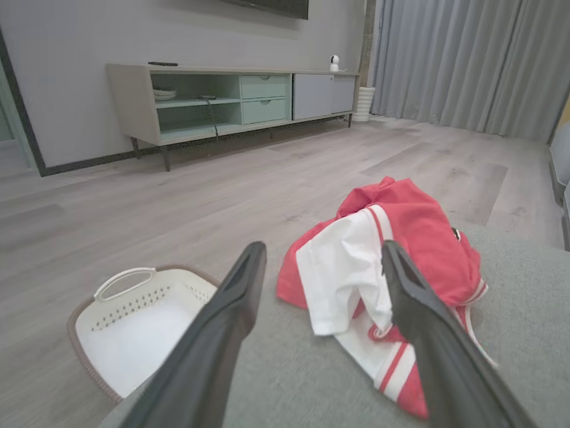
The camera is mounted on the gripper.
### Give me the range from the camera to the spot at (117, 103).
About 1.7 meters

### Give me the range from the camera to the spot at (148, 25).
About 1.7 meters

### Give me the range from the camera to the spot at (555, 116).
About 2.6 meters

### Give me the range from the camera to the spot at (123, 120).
About 1.7 meters

